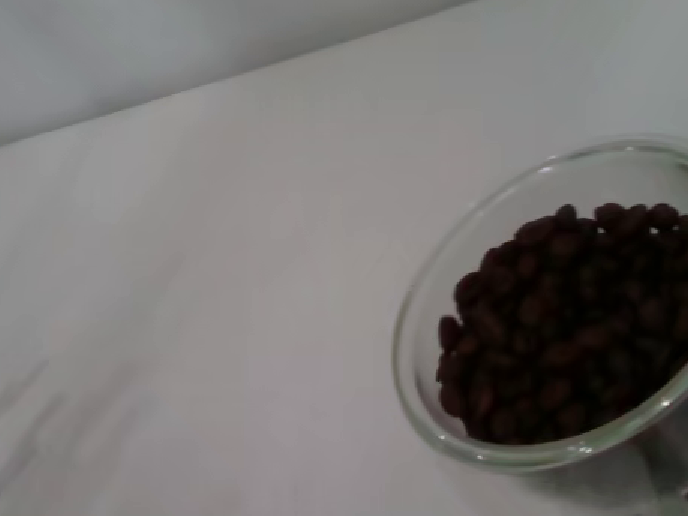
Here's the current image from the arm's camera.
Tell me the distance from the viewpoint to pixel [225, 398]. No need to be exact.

16 in.

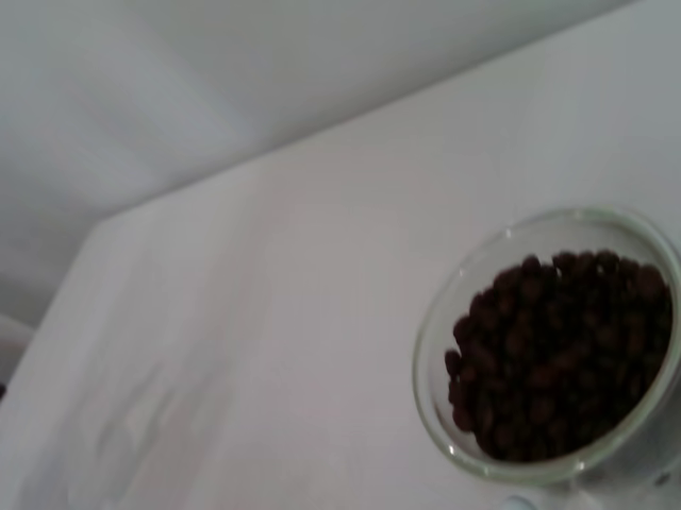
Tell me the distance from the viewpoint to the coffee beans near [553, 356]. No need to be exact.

8 in.

